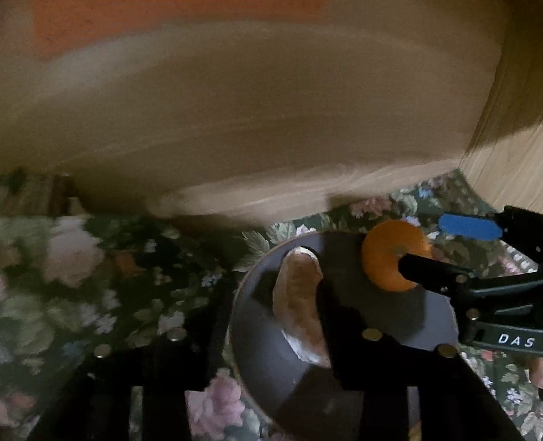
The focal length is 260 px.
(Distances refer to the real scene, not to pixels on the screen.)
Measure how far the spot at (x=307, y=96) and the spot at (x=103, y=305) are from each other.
21.1 centimetres

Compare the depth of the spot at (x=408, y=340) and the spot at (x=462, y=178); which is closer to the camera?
the spot at (x=408, y=340)

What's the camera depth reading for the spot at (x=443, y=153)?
31.2 centimetres

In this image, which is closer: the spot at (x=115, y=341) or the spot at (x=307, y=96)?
the spot at (x=115, y=341)

